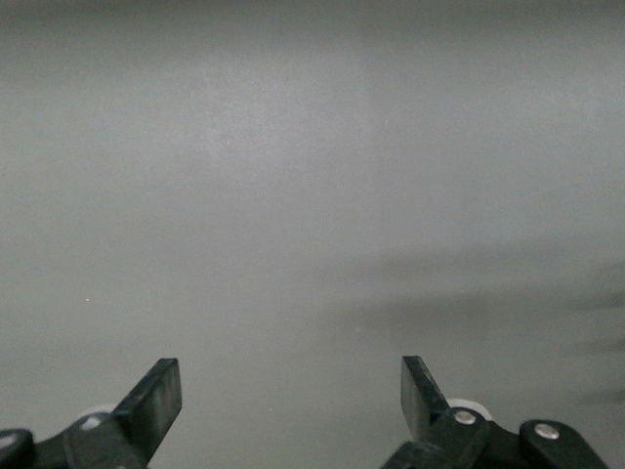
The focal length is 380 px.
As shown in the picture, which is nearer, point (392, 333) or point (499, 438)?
point (499, 438)

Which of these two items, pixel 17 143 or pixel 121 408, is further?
pixel 17 143

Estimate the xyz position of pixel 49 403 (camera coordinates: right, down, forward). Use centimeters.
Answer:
(-41.9, 25.8, 59.0)

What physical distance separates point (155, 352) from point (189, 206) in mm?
229

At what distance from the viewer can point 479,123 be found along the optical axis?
0.499 m

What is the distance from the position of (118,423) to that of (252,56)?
48.6 centimetres

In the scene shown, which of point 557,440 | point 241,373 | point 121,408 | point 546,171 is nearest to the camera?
point 557,440

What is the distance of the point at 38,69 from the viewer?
50.9cm

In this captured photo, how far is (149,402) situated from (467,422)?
3.85 inches

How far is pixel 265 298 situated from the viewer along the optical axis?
0.549 meters

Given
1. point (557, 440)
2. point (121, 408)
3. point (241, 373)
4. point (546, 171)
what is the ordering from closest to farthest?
1. point (557, 440)
2. point (121, 408)
3. point (546, 171)
4. point (241, 373)

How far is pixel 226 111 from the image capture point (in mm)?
508

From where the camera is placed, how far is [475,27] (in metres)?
0.479

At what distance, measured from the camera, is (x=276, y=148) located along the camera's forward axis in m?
0.514

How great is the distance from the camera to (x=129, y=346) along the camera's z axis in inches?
22.42

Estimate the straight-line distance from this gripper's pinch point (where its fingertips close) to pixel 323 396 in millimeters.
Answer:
443

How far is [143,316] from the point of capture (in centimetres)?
56.1

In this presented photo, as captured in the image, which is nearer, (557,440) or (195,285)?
(557,440)

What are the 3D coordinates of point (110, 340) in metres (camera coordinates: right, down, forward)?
(-0.310, 0.154, 0.569)

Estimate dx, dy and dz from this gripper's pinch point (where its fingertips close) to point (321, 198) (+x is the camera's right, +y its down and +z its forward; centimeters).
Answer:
(1.9, -11.7, 35.8)

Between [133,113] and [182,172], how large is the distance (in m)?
0.102

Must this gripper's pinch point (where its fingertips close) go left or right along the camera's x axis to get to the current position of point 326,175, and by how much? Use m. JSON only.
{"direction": "right", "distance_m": 0.025}

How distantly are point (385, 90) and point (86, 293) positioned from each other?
517 millimetres

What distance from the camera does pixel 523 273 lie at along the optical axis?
52.9cm

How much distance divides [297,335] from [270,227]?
164mm

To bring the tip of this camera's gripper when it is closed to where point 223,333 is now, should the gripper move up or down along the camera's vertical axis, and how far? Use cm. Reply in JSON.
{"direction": "down", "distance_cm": 7.8}

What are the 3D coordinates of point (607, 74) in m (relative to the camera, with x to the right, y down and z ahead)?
(0.376, -0.211, 0.483)
